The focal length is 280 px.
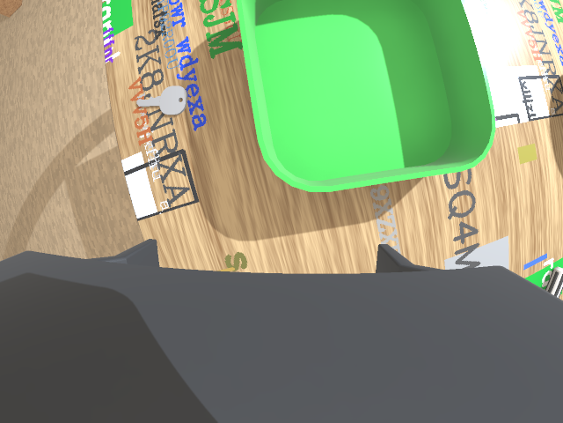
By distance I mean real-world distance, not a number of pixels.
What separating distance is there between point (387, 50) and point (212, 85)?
0.470 ft

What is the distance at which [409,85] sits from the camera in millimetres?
193

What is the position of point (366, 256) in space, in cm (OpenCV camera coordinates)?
(6.9, 3.7, 22.1)

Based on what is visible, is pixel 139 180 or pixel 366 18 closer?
pixel 366 18

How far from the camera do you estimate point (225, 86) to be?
0.678ft

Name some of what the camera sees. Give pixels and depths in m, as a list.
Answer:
- key (168, 100): 0.208 m
- bin (365, 90): 0.197 m

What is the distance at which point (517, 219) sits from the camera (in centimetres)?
20.5

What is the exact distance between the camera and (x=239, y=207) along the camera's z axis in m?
0.22

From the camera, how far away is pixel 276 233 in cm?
22.3

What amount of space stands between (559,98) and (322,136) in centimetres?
27.4

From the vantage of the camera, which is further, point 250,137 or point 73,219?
point 73,219

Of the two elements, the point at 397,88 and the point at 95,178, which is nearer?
the point at 397,88

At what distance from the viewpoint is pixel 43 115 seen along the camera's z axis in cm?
83.7

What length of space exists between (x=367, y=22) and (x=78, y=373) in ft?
0.83

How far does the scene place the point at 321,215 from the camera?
0.716 feet

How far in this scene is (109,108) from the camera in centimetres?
81.6

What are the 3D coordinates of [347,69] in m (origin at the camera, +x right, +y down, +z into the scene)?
(0.050, -0.110, 0.195)

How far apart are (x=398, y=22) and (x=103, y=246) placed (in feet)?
3.55
